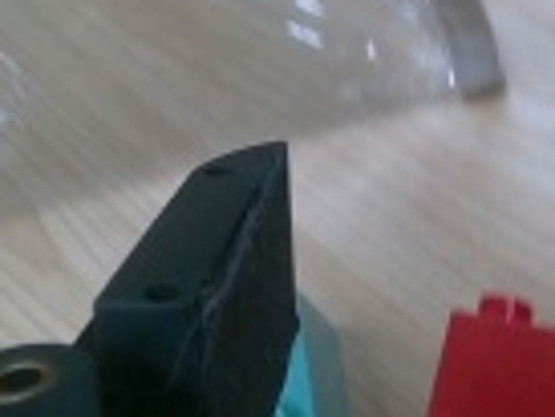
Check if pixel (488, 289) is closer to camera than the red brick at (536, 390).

No.

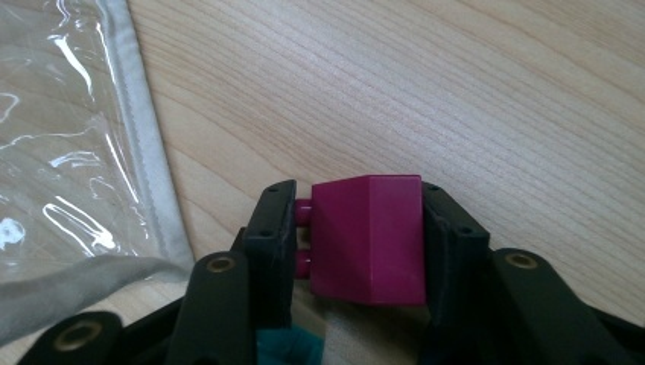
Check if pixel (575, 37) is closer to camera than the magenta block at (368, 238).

No.

